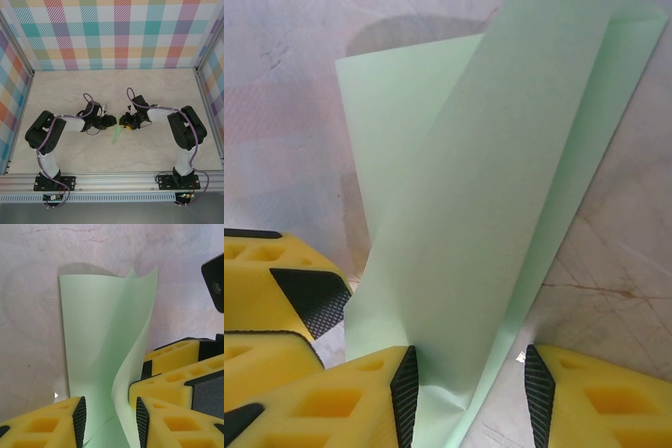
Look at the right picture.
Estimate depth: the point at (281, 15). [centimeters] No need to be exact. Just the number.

11

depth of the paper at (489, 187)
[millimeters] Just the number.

75

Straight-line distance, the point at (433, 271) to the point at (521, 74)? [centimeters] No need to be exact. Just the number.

5

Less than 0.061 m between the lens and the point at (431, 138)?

no

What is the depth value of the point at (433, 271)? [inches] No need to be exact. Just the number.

4

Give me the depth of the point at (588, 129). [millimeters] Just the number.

62

